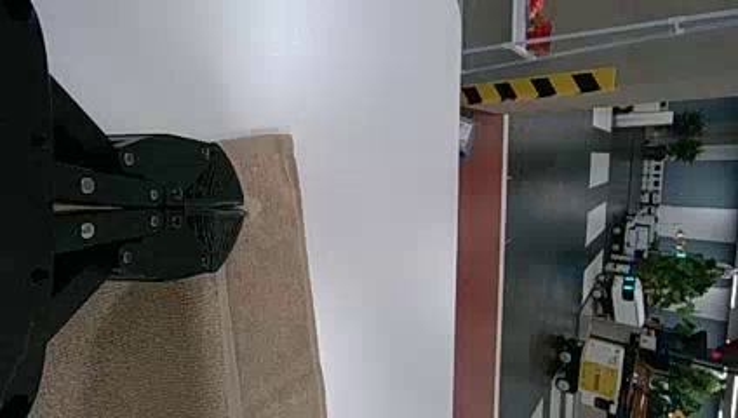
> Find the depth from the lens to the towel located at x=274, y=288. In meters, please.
About 0.288 m
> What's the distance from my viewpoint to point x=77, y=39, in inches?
About 7.3 in
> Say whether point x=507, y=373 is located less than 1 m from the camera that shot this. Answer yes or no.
No
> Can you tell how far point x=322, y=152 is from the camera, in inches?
About 12.7 in
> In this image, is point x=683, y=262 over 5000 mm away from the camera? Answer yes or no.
Yes
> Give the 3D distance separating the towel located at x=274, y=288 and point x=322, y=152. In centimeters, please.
About 11.8 cm
